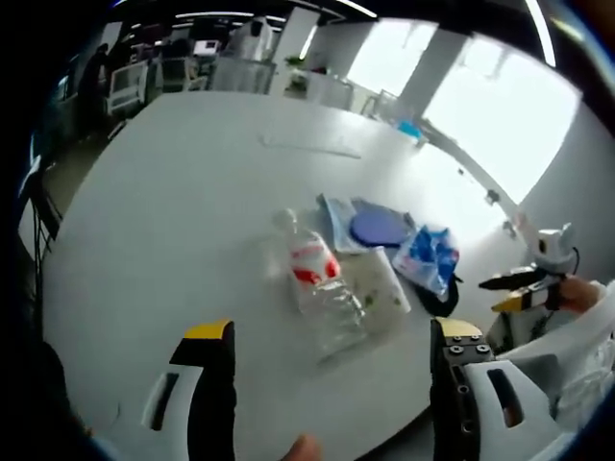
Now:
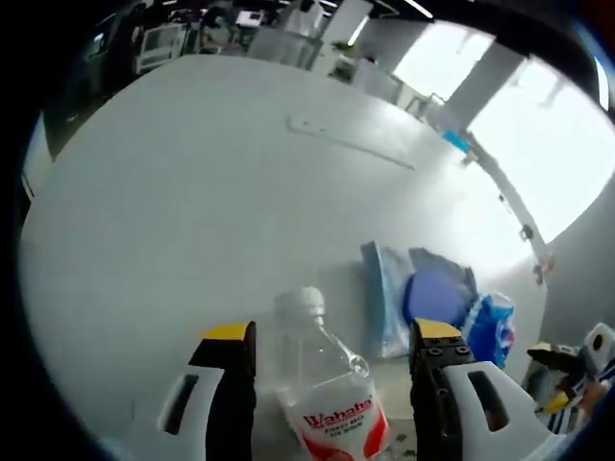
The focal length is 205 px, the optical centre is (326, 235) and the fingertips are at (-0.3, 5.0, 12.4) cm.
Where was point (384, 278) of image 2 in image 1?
[332, 213]
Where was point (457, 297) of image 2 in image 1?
[398, 229]
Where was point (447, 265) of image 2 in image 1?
[386, 211]
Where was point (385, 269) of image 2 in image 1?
[333, 209]
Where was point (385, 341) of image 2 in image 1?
[338, 246]
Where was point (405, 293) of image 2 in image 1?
[350, 224]
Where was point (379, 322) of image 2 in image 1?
[331, 236]
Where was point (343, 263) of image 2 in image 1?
[308, 211]
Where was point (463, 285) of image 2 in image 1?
[403, 223]
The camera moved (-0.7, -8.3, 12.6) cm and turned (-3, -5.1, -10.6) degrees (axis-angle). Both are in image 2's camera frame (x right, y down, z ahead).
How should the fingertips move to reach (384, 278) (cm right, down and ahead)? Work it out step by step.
In image 1: (332, 213)
Lens distortion: small
Without the rotation = (332, 213) rotated by (3, 5.1, 10.6) degrees = (355, 205)
Parallax in y = 205 - 278 = -73 px
Pixels from centre = 205 - 235 = -30 px
Depth = (focal length × move down - pixels from centre × move ahead) / parallax = (205 × (-8.3) - (-30) × 12.6) / (-73) = (-1701.5 - (-378)) / (-73) = -1323.5 / (-73) = 18.1 cm
Right of the camera ≈ 5.4 cm
Down from the camera ≈ 3.9 cm
From the fingertips = (right, down, depth) - fingertips = (5.4, 3.9, 18.1) - (-0.3, 5.0, 12.4) = (5.7, -1.1, 5.7) cm
Is that point where the fingertips would close? no
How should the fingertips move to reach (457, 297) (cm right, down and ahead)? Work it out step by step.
In image 1: (398, 229)
Lens distortion: too large to triangulate
Depth by eye ≈ 22.2 cm
Right of the camera ≈ 17.4 cm
Down from the camera ≈ 8.2 cm
From the fingertips = (right, down, depth) - fingertips = (17.4, 8.2, 22.2) - (-0.3, 5.0, 12.4) = (17.7, 3.2, 9.8) cm
Is that point where the fingertips would close? no
